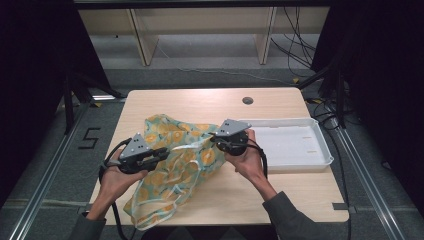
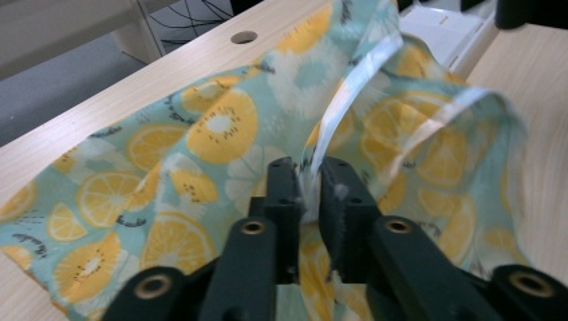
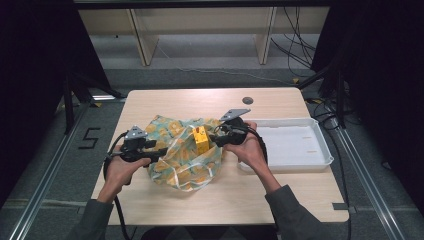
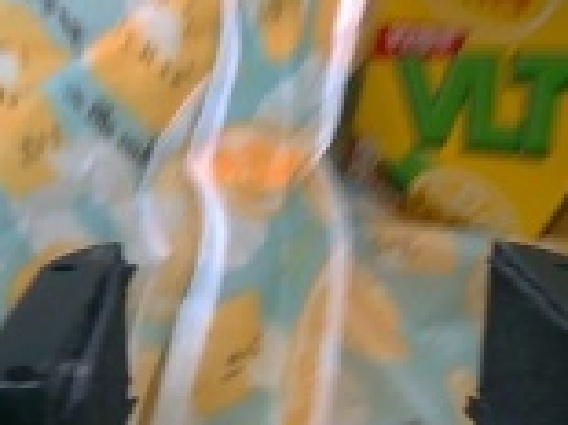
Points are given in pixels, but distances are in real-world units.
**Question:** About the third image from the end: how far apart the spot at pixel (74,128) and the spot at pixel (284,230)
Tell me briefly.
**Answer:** Approximately 43.9 cm.

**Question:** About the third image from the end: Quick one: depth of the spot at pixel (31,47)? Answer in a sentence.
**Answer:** I'd estimate 119.0 cm.

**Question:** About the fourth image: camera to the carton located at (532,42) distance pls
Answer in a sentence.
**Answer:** Its depth is about 18.4 cm.

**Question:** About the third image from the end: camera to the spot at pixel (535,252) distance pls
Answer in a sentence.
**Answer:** It's 23.3 cm away.

